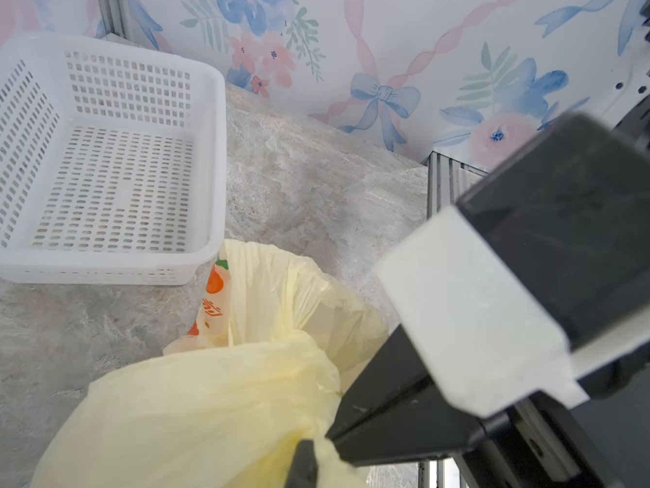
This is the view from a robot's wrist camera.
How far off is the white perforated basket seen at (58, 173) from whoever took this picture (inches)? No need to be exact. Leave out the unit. 17
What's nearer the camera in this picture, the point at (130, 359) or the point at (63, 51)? point at (130, 359)
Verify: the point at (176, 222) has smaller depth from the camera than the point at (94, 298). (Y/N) N
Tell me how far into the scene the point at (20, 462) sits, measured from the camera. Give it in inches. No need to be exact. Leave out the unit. 11
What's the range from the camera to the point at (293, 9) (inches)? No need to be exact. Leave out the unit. 24
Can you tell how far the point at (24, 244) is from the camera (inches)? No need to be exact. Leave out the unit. 15
